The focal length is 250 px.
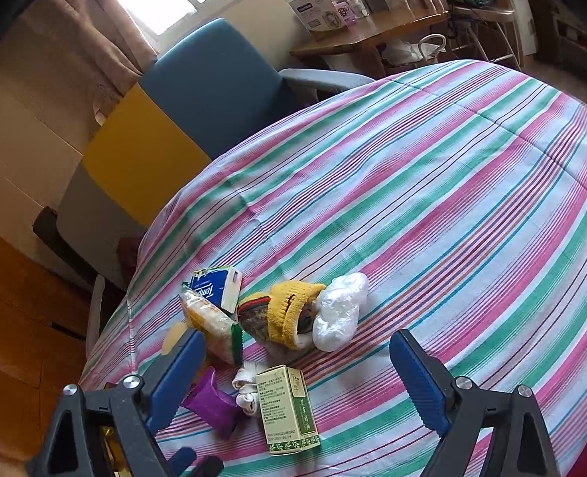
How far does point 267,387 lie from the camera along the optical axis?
169 mm

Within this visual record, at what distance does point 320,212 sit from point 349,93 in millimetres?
259

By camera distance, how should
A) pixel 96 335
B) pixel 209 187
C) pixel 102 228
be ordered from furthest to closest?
pixel 102 228 > pixel 96 335 > pixel 209 187

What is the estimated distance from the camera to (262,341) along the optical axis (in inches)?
7.58

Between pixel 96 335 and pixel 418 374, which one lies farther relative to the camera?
pixel 96 335

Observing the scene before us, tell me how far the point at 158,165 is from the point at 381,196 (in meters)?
0.784

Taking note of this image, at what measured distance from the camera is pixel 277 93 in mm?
737

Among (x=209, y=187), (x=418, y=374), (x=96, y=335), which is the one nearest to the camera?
(x=418, y=374)

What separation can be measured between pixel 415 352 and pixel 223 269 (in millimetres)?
239

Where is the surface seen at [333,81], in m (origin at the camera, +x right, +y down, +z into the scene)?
(0.093, -0.379, 0.493)

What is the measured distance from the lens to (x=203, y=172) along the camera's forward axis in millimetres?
393

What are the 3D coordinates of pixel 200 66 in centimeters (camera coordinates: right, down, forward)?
(-30.9, -58.2, 62.5)

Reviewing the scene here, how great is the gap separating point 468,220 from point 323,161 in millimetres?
205

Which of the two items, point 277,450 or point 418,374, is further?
point 277,450

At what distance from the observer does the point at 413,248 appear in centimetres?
19.7

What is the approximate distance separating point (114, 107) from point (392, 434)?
47.82 inches

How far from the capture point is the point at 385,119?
11.92 inches

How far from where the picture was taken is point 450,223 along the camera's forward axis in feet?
0.617

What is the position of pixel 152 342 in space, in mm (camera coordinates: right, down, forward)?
(-232, 165, 325)

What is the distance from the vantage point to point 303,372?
19.0 cm

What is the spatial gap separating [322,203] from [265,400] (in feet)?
0.707

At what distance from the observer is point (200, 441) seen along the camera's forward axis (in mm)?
191

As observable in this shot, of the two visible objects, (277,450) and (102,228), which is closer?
(277,450)
